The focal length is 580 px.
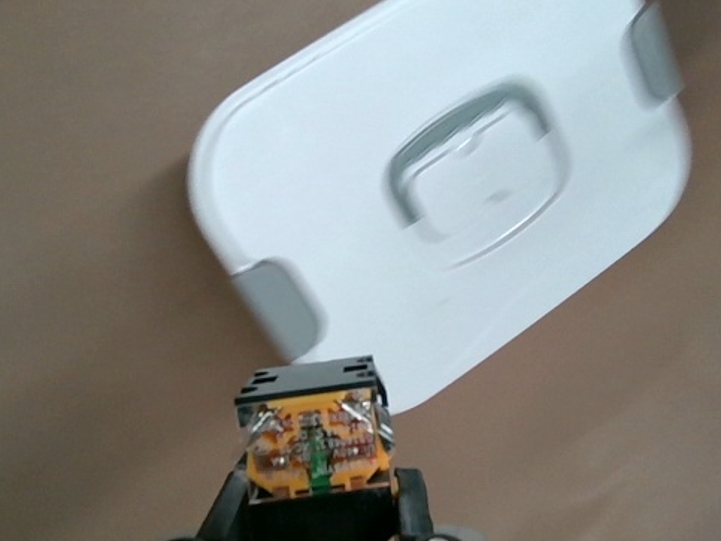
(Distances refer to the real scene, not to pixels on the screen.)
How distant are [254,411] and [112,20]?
0.40 metres

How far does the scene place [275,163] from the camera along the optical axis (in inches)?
13.31

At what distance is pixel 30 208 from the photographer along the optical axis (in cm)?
43.7

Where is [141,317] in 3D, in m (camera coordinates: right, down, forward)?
(-0.181, 0.039, 0.477)

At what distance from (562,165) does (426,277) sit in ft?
0.41

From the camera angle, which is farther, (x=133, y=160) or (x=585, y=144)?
(x=133, y=160)

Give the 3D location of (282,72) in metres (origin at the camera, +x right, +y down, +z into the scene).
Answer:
(-0.043, -0.111, 0.326)

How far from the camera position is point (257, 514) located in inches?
5.19

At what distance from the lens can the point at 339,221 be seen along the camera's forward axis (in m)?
0.36

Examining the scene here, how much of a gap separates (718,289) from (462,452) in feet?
1.19

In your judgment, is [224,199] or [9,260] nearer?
[224,199]

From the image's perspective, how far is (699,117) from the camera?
611 mm

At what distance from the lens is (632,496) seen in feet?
2.27

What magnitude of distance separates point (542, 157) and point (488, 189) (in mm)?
47

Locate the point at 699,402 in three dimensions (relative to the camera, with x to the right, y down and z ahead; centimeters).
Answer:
(41.4, 16.2, 69.8)

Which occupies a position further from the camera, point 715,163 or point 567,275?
point 715,163

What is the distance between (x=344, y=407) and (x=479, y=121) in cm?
28.4

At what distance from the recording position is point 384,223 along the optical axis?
0.37 metres

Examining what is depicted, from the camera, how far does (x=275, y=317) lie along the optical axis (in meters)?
0.35

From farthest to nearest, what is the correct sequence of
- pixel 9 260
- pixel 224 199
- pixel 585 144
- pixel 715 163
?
pixel 715 163 > pixel 9 260 > pixel 585 144 > pixel 224 199

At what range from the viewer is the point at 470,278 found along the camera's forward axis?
1.290 feet

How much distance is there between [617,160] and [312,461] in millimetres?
370

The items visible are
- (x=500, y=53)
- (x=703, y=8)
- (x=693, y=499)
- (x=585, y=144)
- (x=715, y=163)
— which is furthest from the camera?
(x=693, y=499)
